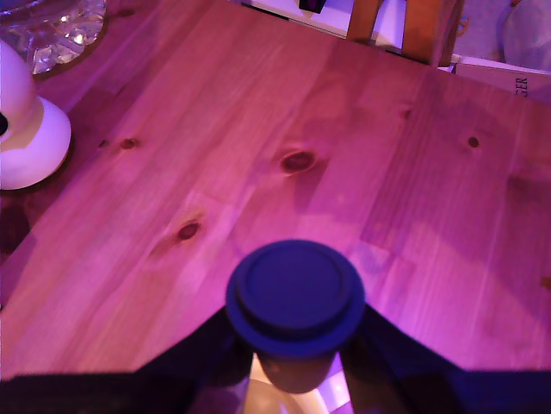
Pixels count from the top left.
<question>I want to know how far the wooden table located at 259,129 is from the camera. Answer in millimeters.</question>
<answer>335 mm.</answer>
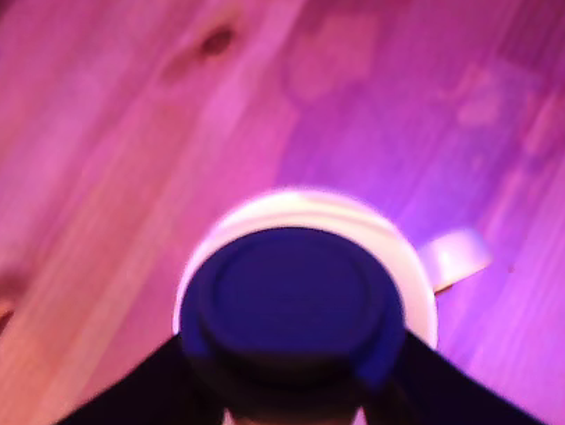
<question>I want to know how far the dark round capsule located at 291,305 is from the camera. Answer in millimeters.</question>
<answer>86 mm.</answer>
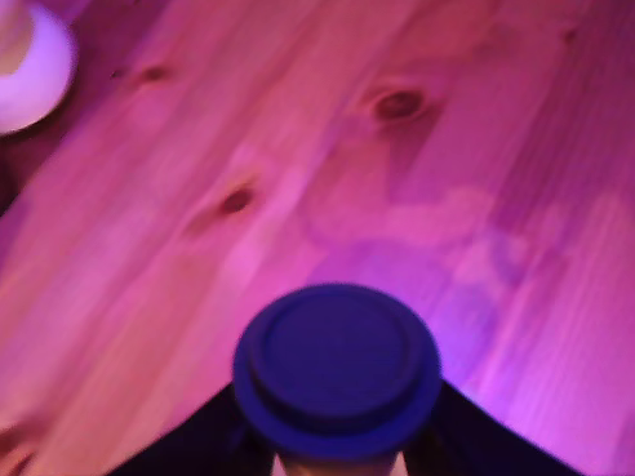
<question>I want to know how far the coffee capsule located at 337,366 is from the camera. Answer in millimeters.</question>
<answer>84 mm.</answer>
